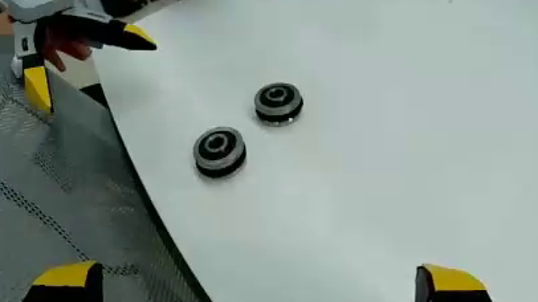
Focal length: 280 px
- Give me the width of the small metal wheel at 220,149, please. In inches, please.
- About 1.6 inches.
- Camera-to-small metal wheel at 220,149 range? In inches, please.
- About 8.5 inches.
